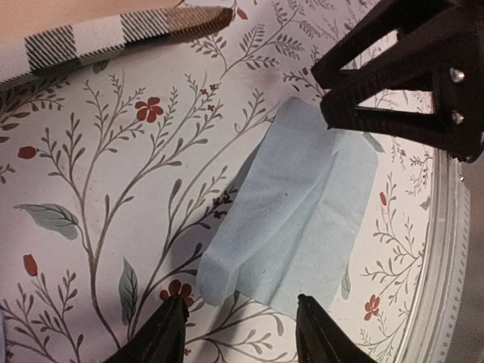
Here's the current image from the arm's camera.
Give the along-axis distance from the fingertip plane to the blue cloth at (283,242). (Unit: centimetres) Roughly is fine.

4

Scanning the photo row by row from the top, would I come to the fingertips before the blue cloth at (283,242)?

no

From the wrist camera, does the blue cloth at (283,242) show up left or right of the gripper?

right

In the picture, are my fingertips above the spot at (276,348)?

yes

